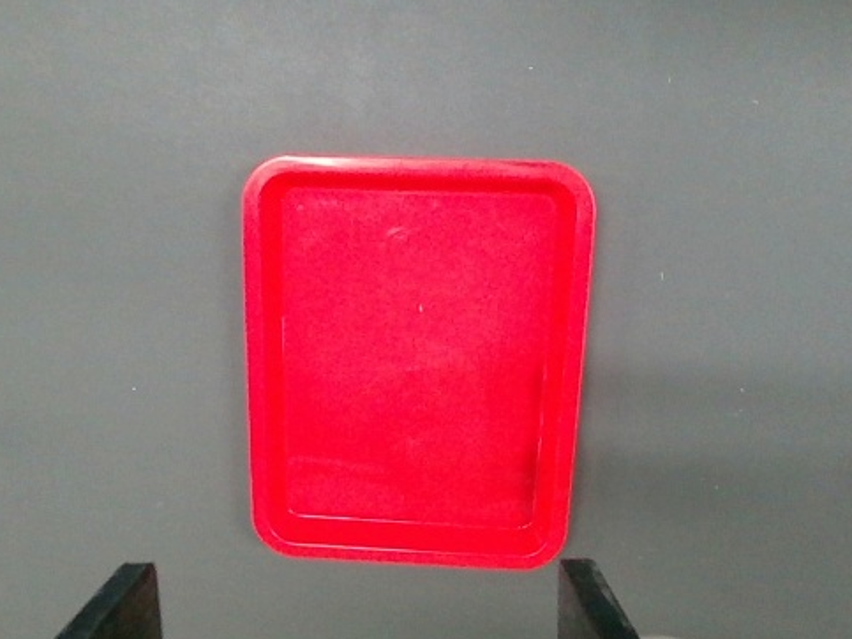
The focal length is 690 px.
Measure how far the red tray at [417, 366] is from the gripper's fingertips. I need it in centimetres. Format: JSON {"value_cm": 40.4}
